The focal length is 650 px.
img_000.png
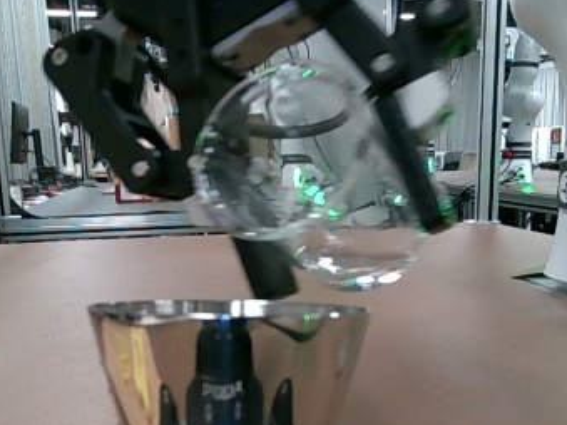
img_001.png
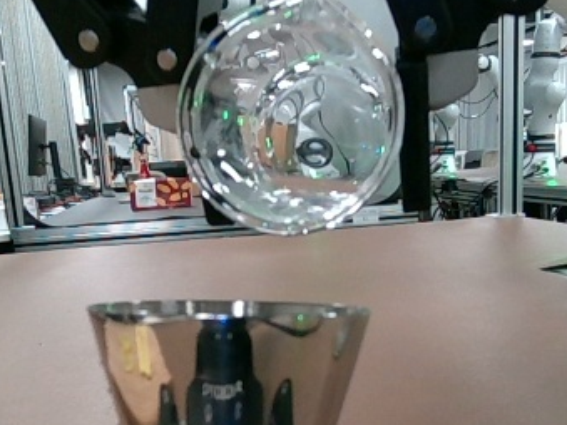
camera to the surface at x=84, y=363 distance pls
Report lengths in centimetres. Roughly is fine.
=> 51
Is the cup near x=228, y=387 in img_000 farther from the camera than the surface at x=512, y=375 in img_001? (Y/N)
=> N.
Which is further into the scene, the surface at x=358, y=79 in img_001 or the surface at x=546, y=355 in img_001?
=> surface at x=546, y=355 in img_001
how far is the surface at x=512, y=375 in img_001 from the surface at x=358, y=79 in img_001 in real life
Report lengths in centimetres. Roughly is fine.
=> 29
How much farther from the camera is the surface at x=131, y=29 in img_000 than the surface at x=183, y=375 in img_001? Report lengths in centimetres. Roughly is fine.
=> 17
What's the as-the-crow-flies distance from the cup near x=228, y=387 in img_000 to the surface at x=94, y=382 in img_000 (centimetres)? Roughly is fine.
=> 43
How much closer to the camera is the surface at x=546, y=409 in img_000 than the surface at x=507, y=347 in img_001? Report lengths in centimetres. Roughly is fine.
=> 8
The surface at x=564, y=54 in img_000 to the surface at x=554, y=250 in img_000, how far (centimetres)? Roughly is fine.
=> 23
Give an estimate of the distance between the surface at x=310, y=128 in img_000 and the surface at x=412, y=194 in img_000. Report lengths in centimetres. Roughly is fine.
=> 4
